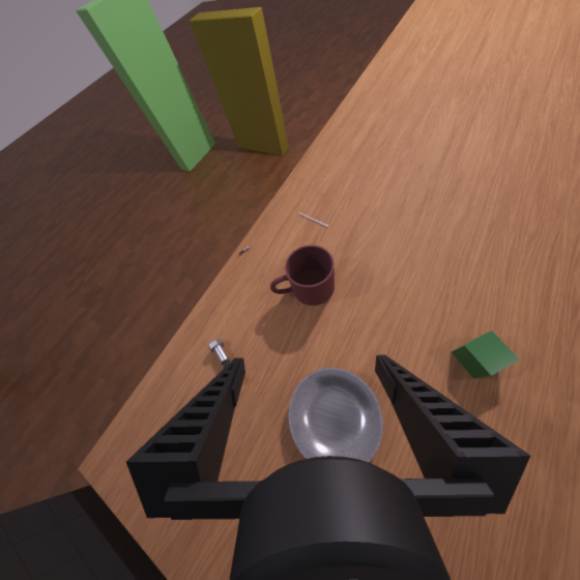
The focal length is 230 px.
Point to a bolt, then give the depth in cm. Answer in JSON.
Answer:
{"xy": [220, 351], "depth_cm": 41.4}

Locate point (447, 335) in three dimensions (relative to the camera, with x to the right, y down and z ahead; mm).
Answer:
(257, 73, 375)

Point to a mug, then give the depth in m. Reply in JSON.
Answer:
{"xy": [308, 272], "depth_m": 0.470}

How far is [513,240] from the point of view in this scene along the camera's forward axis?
0.424 m

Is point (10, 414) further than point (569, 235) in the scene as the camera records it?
Yes

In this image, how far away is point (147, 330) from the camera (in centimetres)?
128.5

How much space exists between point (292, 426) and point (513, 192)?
614 mm

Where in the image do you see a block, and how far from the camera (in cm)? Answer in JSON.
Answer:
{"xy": [485, 355], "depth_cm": 31.4}

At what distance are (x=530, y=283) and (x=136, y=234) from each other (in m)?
2.012

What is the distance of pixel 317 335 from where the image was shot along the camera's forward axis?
0.415 meters

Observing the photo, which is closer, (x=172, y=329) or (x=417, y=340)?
(x=417, y=340)

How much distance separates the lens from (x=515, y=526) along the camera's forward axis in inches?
10.70

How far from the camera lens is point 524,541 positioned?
0.266 metres

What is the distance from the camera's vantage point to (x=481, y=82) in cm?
63.8

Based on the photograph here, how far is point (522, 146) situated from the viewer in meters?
0.515

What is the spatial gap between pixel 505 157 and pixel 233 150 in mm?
1877

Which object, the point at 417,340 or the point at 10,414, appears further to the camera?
the point at 10,414

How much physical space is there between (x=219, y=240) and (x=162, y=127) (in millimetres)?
901

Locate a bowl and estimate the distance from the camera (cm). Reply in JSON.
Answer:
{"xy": [336, 415], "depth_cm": 35.1}

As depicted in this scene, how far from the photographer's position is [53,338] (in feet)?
4.549

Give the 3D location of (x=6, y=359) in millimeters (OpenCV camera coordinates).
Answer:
(-1693, 418, 1380)
